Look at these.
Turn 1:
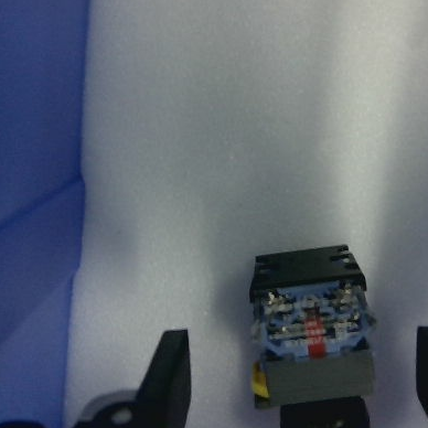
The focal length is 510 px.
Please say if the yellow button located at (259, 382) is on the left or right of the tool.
left
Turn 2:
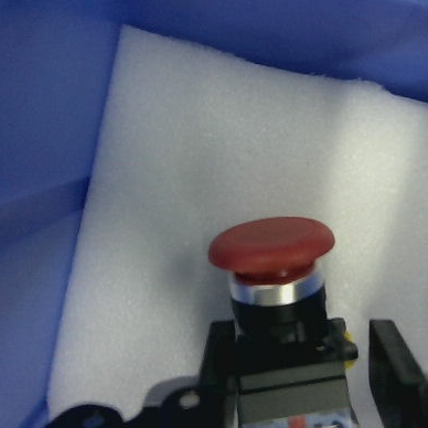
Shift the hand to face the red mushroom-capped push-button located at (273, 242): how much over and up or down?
0.4 inches to the left and 1.4 inches up
